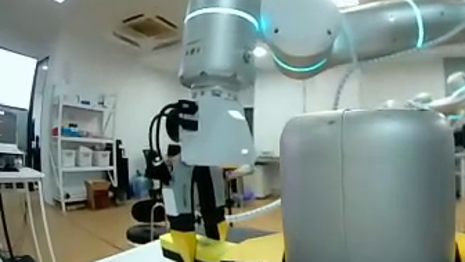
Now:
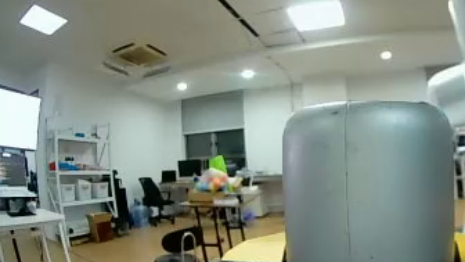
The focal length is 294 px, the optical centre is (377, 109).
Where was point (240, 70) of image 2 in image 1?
[251, 47]
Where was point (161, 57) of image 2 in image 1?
[171, 30]
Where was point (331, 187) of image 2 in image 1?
moved
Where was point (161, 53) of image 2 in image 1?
[171, 25]
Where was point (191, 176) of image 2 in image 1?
hidden
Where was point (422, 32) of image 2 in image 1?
hidden
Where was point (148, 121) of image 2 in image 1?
[157, 94]
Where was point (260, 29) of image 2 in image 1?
hidden
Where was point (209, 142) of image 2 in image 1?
hidden
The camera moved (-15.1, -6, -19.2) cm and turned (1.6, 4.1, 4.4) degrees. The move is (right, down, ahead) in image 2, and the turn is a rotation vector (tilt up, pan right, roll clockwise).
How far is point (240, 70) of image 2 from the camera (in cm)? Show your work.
Match in image 1: (251, 47)
Lens distortion: too large to triangulate
Depth ≈ 427.2 cm
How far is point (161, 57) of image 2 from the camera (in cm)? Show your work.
Match in image 1: (171, 30)
Lens distortion: too large to triangulate
Depth ≈ 331.5 cm
